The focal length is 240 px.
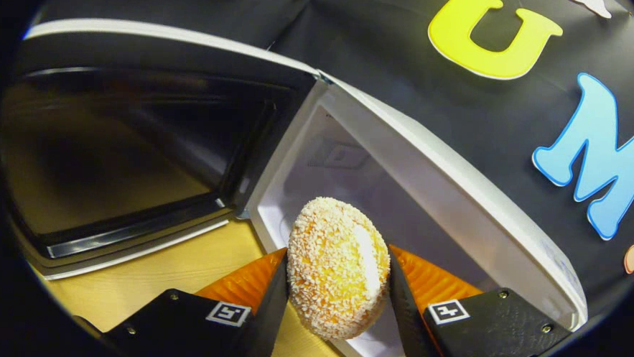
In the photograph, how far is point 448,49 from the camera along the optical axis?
1.432 feet

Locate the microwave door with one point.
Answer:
[120,143]

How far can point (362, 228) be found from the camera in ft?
0.428

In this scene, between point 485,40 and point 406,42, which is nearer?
point 485,40

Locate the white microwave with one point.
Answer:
[450, 156]

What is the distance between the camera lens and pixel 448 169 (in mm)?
129

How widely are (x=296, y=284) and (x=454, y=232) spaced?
10.0 cm

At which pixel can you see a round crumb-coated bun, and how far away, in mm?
(339,264), 115 mm

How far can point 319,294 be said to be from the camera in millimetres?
108

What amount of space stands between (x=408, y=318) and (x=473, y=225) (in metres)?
0.075

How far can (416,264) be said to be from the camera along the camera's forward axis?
0.385ft

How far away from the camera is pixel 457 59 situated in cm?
42.7

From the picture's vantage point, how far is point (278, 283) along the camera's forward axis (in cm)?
10.5

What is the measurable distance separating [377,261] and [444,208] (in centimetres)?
5.7

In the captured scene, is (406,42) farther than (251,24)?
No

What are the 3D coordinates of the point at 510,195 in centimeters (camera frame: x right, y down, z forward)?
(42.0, 5.8, 37.3)

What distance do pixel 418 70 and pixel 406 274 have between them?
1.925 feet

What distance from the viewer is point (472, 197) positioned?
11.3 centimetres

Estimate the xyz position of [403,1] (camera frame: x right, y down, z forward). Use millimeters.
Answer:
(258, -619, 473)

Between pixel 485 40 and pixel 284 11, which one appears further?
pixel 284 11
